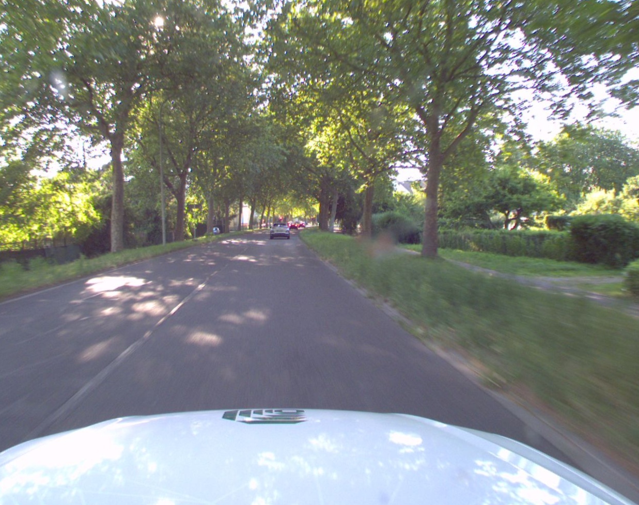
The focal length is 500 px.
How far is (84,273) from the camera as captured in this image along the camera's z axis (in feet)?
46.6

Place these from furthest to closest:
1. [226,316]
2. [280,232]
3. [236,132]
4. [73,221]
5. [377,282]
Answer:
1. [280,232]
2. [236,132]
3. [73,221]
4. [377,282]
5. [226,316]

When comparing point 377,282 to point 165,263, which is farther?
point 165,263

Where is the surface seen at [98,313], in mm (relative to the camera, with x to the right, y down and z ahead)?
(-3809, 1030, 8253)

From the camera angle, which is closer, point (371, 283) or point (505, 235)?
point (371, 283)

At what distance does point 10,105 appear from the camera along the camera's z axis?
59.8 feet

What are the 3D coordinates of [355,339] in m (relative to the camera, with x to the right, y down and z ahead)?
(0.42, 1.10, 6.70)

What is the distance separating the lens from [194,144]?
34009 millimetres

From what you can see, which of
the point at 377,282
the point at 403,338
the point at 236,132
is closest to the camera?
the point at 403,338

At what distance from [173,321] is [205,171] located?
36.6m

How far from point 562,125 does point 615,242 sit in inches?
349

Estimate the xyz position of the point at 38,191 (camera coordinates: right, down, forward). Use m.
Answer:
(-16.68, -3.53, 27.60)

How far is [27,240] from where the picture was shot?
2803cm

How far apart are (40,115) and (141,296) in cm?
1374

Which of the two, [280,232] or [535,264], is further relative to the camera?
[280,232]

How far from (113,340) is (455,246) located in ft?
124

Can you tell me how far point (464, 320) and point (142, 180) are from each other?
33299 mm

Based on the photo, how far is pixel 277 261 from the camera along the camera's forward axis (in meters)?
19.0

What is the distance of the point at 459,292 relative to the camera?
785 cm

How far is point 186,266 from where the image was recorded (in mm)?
17267

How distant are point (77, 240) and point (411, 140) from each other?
2457cm

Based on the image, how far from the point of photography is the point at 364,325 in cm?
748

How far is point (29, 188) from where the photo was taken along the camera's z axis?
27.6 metres
